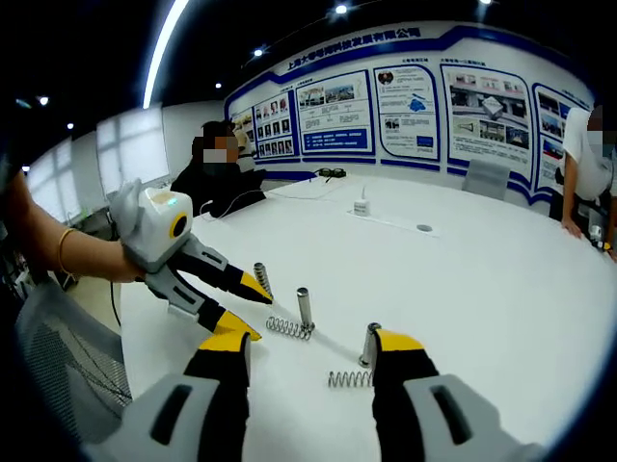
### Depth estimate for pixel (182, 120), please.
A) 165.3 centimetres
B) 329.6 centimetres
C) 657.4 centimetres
B

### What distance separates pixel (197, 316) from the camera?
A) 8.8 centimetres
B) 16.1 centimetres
B

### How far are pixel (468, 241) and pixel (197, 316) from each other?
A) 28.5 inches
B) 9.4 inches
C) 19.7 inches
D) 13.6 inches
C

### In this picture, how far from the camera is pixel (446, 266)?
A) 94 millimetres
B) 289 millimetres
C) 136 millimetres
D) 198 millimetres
B

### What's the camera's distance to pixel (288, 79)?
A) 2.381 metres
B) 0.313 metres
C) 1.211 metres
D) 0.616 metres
A

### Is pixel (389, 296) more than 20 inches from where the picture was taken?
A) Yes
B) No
B

